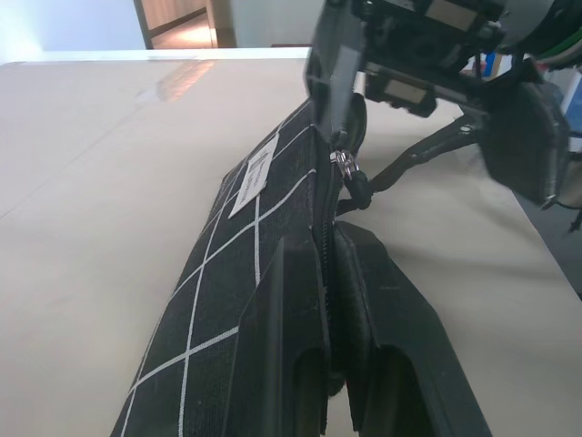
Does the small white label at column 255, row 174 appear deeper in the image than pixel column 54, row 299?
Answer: no
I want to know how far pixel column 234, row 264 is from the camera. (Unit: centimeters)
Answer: Somewhere near 14.5 cm.
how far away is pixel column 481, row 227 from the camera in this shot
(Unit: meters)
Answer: The depth is 0.254 m.
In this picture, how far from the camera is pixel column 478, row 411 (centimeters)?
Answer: 5.4 cm or so.
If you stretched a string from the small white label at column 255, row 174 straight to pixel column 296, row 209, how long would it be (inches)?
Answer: 2.8 in
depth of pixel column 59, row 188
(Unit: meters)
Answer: Roughly 0.325 m.
